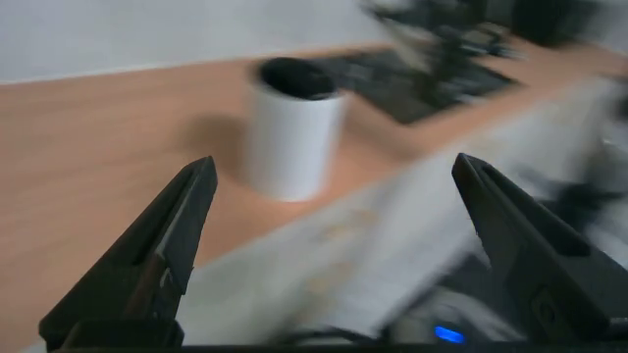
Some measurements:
Point 192,70 from the holder at pixel 292,132, distance? Report lengths in millimeters.
Answer:
Straight line: 516 mm.
Point 256,37 from point 83,124, distance? Report lengths in millimeters.
Answer:
Straight line: 590 mm.
Point 235,90 from point 305,19, distance? Report lengths in millimeters.
Answer:
Straight line: 461 mm.
Point 267,203 from point 31,118, distance? Report lengths in millimeters.
Answer:
Straight line: 476 mm.
What's the z-distance of point 267,203 from the camera? Report lengths in millimeters.
Answer:
Point 267,203 sits about 553 mm away.
Point 192,70: how much farther than point 83,124? Report lengths in millimeters.
Answer:
About 235 mm.
If I'm looking through this camera, how far away is the holder at pixel 292,132? Report lengths in millimeters.
Answer:
Its depth is about 472 mm.
